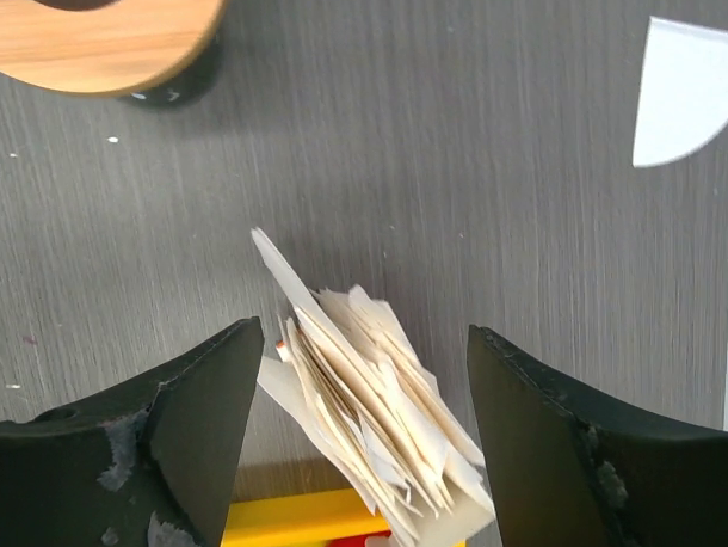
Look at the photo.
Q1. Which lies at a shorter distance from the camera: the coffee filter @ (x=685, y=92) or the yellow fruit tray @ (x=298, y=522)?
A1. Weighing the coffee filter @ (x=685, y=92) against the yellow fruit tray @ (x=298, y=522) for camera distance, the nearer is the yellow fruit tray.

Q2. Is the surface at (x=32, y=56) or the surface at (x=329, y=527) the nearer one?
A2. Looking at the surface at (x=32, y=56) and the surface at (x=329, y=527), what sits nearer the lens is the surface at (x=32, y=56).

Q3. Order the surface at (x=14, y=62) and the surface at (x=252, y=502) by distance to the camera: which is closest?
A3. Comparing the surface at (x=14, y=62) and the surface at (x=252, y=502), the smaller distance from the camera belongs to the surface at (x=14, y=62).

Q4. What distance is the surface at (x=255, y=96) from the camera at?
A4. In camera coordinates, the surface at (x=255, y=96) has a depth of 33.0 cm.

